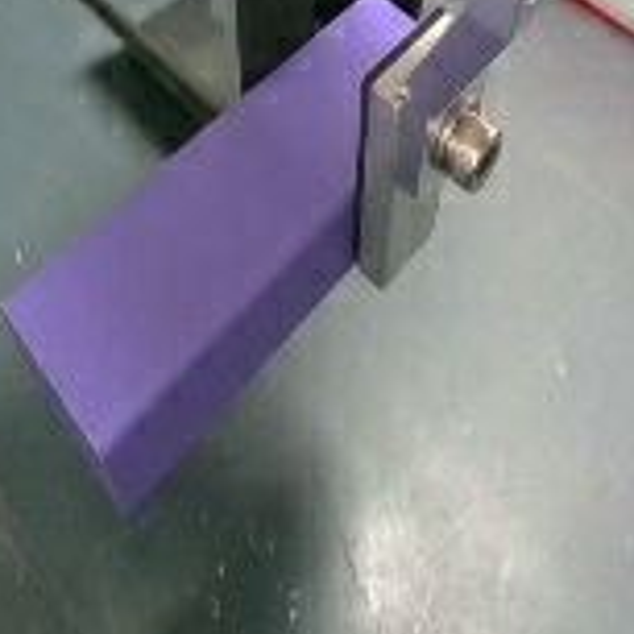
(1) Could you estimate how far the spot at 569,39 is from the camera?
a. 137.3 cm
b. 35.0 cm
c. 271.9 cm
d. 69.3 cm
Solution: b
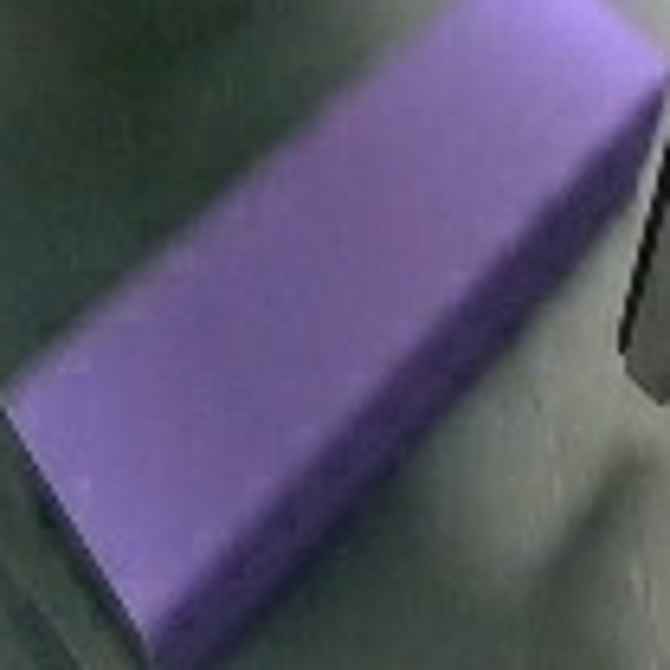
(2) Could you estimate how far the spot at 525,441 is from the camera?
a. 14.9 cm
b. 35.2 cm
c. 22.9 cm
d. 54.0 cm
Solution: a
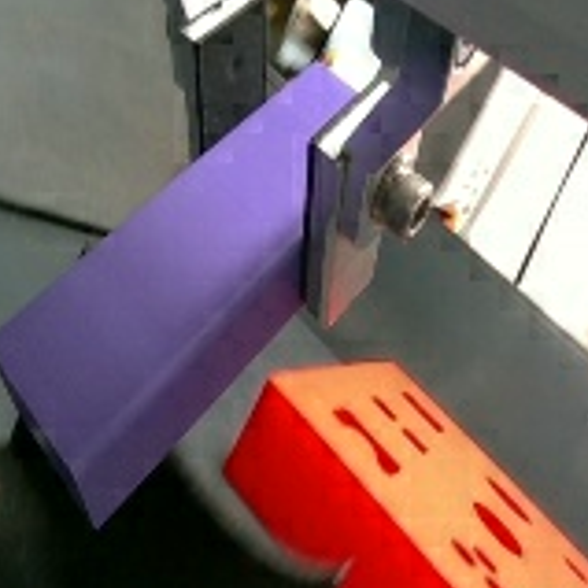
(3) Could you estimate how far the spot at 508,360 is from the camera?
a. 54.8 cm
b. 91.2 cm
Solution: a
